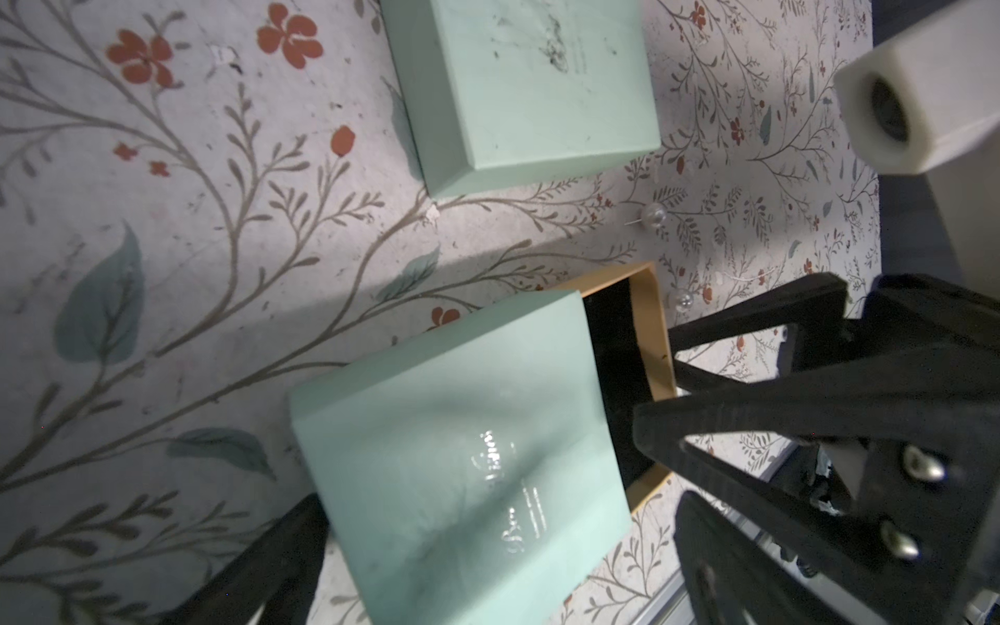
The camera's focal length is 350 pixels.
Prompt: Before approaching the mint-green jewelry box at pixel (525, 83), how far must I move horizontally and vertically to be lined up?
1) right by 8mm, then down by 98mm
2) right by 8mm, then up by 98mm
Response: 2) right by 8mm, then up by 98mm

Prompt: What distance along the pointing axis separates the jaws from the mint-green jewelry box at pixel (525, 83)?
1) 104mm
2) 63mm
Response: 2) 63mm

